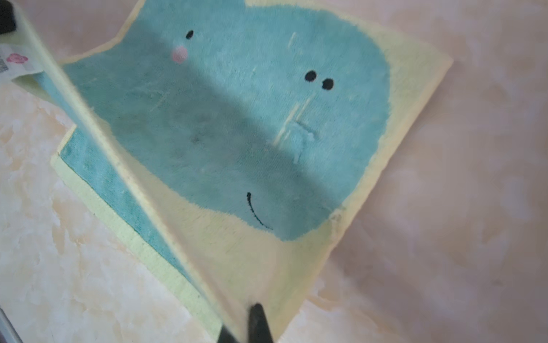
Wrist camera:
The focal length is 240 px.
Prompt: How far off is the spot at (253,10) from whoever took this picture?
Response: 20.1 cm.

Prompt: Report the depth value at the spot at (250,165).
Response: 18.1 cm.

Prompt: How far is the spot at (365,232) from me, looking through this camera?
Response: 17.4 cm.

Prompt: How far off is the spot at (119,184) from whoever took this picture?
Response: 20.4 cm.

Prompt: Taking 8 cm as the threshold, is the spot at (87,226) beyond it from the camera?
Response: Yes.

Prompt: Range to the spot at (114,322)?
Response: 18.6 cm.

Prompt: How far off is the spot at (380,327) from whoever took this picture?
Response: 16.4 cm.

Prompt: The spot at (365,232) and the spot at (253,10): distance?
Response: 18.2 cm.

